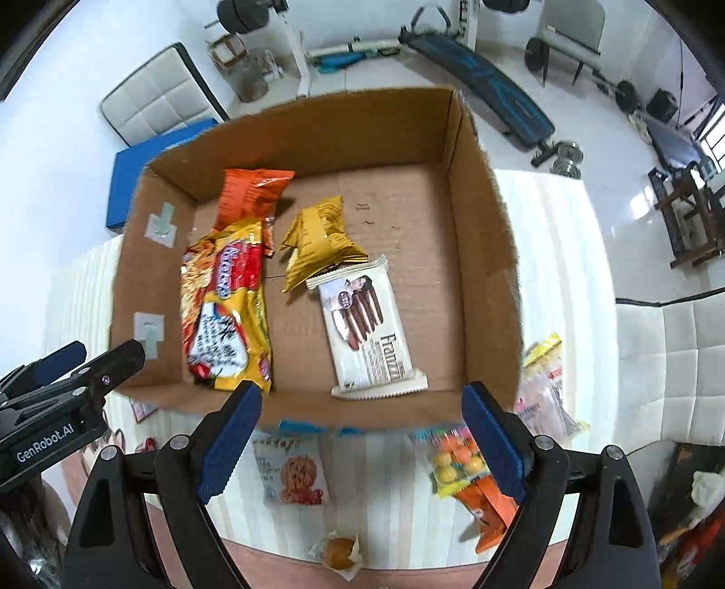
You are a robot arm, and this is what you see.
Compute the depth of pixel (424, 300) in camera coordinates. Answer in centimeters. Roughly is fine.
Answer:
Roughly 26 centimeters.
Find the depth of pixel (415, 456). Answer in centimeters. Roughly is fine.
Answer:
Roughly 24 centimeters.
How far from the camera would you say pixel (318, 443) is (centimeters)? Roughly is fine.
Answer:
Roughly 25 centimeters.
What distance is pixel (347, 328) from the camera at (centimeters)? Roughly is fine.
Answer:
Roughly 23 centimeters.
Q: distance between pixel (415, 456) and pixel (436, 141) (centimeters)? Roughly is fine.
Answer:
Roughly 31 centimeters.
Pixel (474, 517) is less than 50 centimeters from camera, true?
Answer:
Yes.
